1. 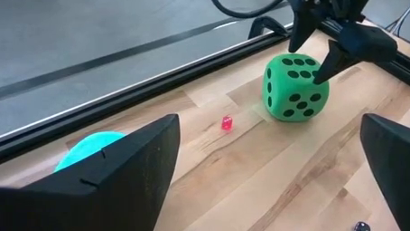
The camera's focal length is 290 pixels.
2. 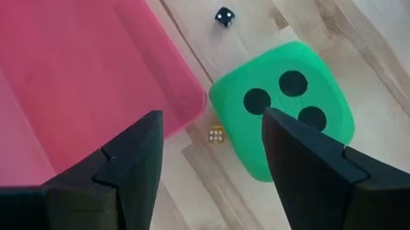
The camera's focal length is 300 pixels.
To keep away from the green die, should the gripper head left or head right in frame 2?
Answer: Left
